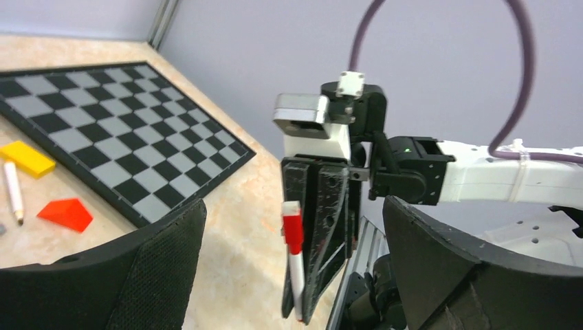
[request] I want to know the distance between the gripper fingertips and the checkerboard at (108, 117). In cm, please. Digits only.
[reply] 44.3
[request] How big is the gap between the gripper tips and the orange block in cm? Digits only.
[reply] 31.5
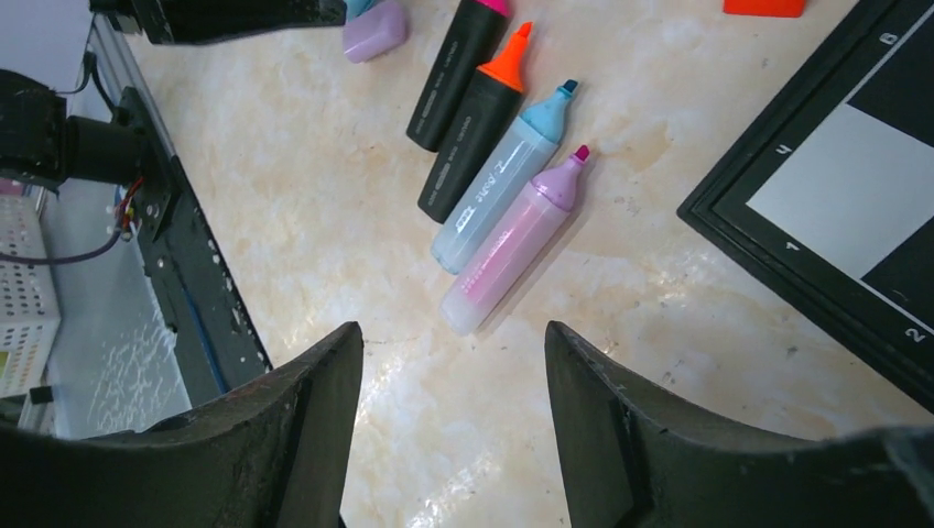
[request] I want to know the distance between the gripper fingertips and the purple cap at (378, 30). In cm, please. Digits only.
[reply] 19.4
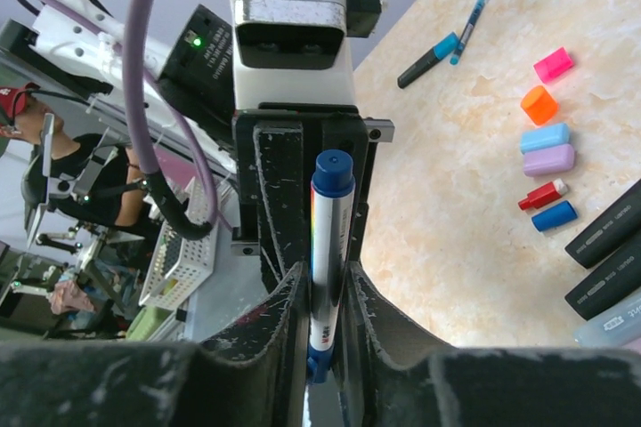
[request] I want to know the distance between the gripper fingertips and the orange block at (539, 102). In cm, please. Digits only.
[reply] 31.4
